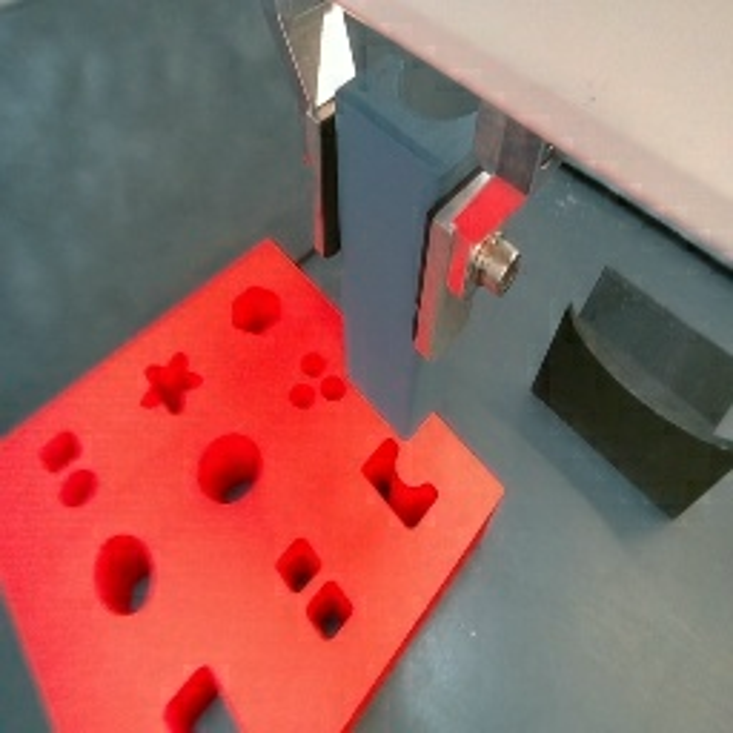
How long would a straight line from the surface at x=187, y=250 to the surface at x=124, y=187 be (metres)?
~0.055 metres.
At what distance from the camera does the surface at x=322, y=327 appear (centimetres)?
~32.2 centimetres.
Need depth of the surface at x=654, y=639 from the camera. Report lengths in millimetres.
~279 millimetres.
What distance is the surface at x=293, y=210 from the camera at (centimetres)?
~40.8 centimetres.
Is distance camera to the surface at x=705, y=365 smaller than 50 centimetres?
Yes.
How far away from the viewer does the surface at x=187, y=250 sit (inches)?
~14.1 inches.
